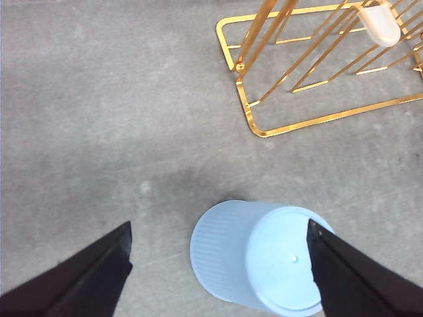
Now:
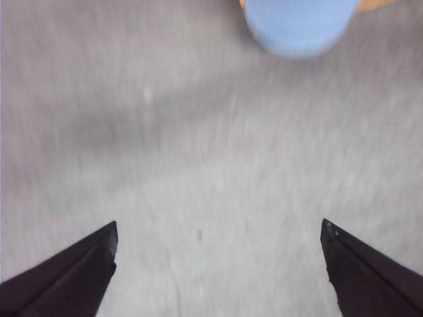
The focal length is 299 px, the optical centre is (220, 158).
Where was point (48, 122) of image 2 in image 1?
[30, 213]
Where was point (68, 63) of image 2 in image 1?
[63, 151]
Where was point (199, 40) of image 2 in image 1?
[199, 136]
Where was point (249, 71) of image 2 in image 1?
[246, 168]
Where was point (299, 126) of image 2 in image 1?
hidden
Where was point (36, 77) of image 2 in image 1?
[24, 164]
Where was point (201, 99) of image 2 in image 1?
[200, 193]
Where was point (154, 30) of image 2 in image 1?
[156, 125]
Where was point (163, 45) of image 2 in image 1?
[165, 139]
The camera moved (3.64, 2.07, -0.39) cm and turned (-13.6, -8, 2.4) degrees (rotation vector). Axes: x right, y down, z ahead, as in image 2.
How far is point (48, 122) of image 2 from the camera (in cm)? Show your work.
Same point in image 1: (30, 213)
Lens distortion: small
With the camera's turn undone = (30, 213) rotated by (13.6, 8, -2.4) degrees = (88, 146)
Disparity in x = 88 - 48 = 40 px
Pixels from centre = 88 - 220 = -132 px
Depth = (focal length · move right - pixels from centre · move ahead) / disparity = (299 · 3.64 - (-132) · (-0.39)) / 40 = (1088.36 - 51.48) / 40 = 1036.88 / 40 = 25.9 cm
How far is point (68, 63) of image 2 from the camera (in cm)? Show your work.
Same point in image 1: (63, 151)
Lens distortion: small
With the camera's turn undone = (63, 151) rotated by (13.6, 8, -2.4) degrees = (108, 86)
Disparity in x = 108 - 68 = 40 px
Pixels from centre = 108 - 220 = -112 px
Depth = (focal length · move right - pixels from centre · move ahead) / disparity = (299 · 3.64 - (-112) · (-0.39)) / 40 = (1088.36 - 43.68) / 40 = 1044.68 / 40 = 26.1 cm
